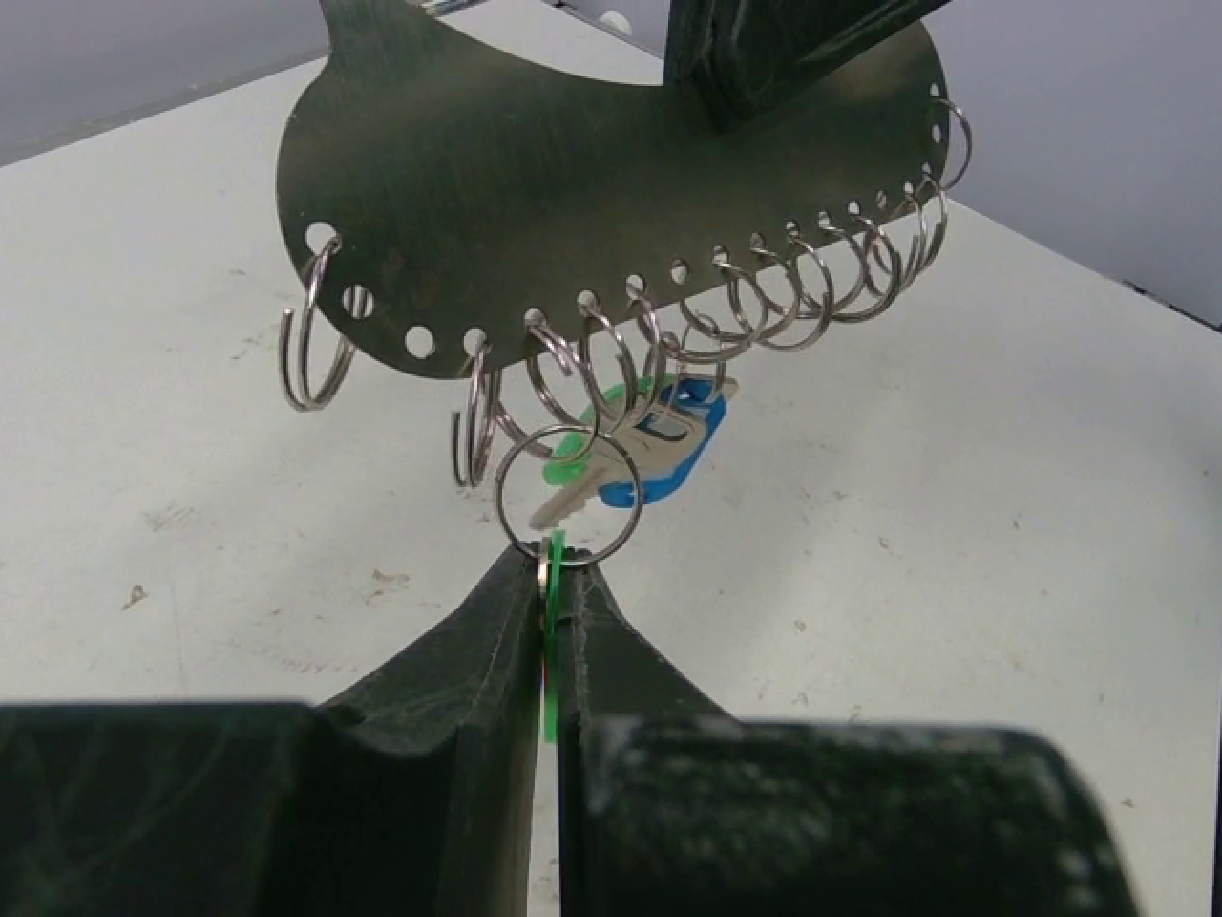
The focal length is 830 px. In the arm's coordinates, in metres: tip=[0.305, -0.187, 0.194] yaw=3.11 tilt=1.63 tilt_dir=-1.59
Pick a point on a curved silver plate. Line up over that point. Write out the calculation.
Curved silver plate: at (516, 182)
Where the gripper would land: (455, 874)
Error right in the picture ≈ -0.018 m, ignoring height (the point only appears right of the landing spot because of the viewpoint)
Error up in the picture ≈ 0.020 m
Picture right, in the arm's axes = (cos(yaw), sin(yaw)) = (cos(3.11), sin(3.11)) = (-1.000, 0.032)
Picture up, in the arm's axes = (-sin(yaw), cos(yaw)) = (-0.032, -1.000)
Move = error right × picture right + error up × picture up = -0.018 × (-1.000, 0.032) + 0.020 × (-0.032, -1.000) = (0.017, -0.021) m
New position = tip + move = (0.305, -0.187) + (0.017, -0.021) = (0.322, -0.208) m
Length of the move = √(0.017² + (-0.021)²) = 0.027 m
Lined up already (within 0.02 m)? 0.027 ≥ 0.02, so no
